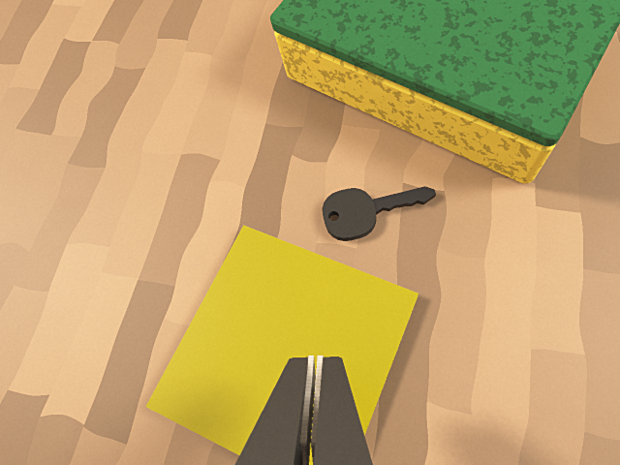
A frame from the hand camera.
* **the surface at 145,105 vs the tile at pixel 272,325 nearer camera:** The tile at pixel 272,325.
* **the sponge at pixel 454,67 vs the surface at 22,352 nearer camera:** The sponge at pixel 454,67.
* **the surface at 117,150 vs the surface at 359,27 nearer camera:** The surface at 359,27.
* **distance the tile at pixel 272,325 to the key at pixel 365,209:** 5.3 cm.
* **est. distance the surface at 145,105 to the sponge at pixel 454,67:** 13.2 cm.
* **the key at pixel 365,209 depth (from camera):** 16.5 cm.
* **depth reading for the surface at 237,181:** 18.2 cm.
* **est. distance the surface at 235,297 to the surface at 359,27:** 10.5 cm.
